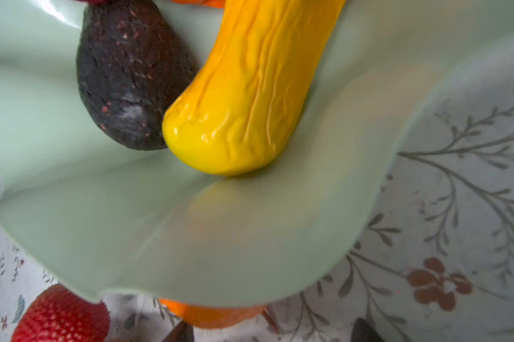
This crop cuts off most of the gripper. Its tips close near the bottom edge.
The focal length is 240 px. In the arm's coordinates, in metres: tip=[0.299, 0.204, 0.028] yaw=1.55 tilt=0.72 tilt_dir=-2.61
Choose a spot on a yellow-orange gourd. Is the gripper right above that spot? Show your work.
Yellow-orange gourd: at (230, 122)
Spot straight below the gripper: (287, 316)
Gap right in the picture ≈ -0.005 m
Gap up in the picture ≈ 0.074 m
Picture right, in the arm's axes = (cos(yaw), sin(yaw)) = (cos(1.55), sin(1.55)) = (0.021, 1.000)
Picture up, in the arm's axes = (-sin(yaw), cos(yaw)) = (-1.000, 0.021)
Move = gap right * picture right + gap up * picture up = -0.005 * (0.021, 1.000) + 0.074 * (-1.000, 0.021) = (-0.074, -0.003) m
Goal = tip + move = (0.299, 0.204) + (-0.074, -0.003) = (0.225, 0.201) m
Distance to move = sqrt((-0.074)^2 + (-0.003)^2) = 0.074 m
Lined up (within 0.02 m)? 0.074 >= 0.02, so no
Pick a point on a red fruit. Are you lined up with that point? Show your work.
Red fruit: at (60, 332)
Spot straight below the gripper: (287, 316)
Gap right in the picture ≈ -0.092 m
Gap up in the picture ≈ -0.005 m
Picture right, in the arm's axes = (cos(yaw), sin(yaw)) = (cos(1.55), sin(1.55)) = (0.021, 1.000)
Picture up, in the arm's axes = (-sin(yaw), cos(yaw)) = (-1.000, 0.021)
Move = gap right * picture right + gap up * picture up = -0.092 * (0.021, 1.000) + (-0.005) * (-1.000, 0.021) = (0.003, -0.092) m
Goal = tip + move = (0.299, 0.204) + (0.003, -0.092) = (0.302, 0.112) m
Distance to move = sqrt(0.003^2 + (-0.092)^2) = 0.092 m
Lined up (within 0.02 m)? 0.092 >= 0.02, so no
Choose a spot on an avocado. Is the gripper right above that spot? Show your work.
Avocado: at (135, 62)
Spot straight below the gripper: (287, 316)
Gap right in the picture ≈ -0.044 m
Gap up in the picture ≈ 0.101 m
Picture right, in the arm's axes = (cos(yaw), sin(yaw)) = (cos(1.55), sin(1.55)) = (0.021, 1.000)
Picture up, in the arm's axes = (-sin(yaw), cos(yaw)) = (-1.000, 0.021)
Move = gap right * picture right + gap up * picture up = -0.044 * (0.021, 1.000) + 0.101 * (-1.000, 0.021) = (-0.102, -0.042) m
Goal = tip + move = (0.299, 0.204) + (-0.102, -0.042) = (0.197, 0.162) m
Distance to move = sqrt((-0.102)^2 + (-0.042)^2) = 0.110 m
Lined up (within 0.02 m)? 0.110 >= 0.02, so no
